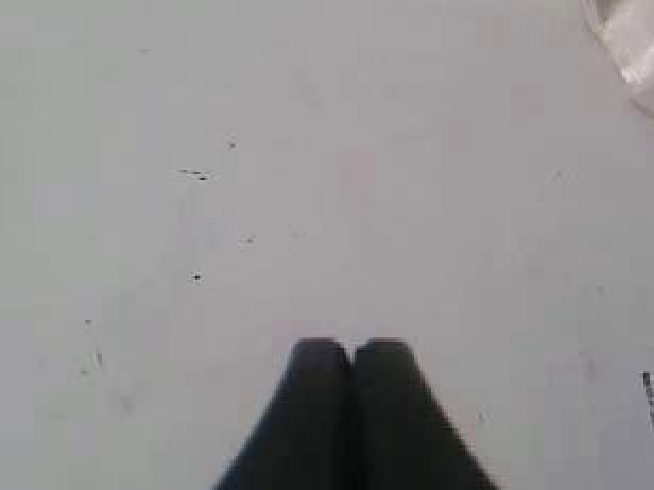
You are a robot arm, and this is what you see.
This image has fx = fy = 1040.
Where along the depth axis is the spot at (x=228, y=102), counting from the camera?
33.9 centimeters
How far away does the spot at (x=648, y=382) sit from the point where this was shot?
26.2 centimeters
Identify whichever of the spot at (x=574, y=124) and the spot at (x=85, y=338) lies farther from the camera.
the spot at (x=574, y=124)
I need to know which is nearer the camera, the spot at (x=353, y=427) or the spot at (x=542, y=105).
the spot at (x=353, y=427)
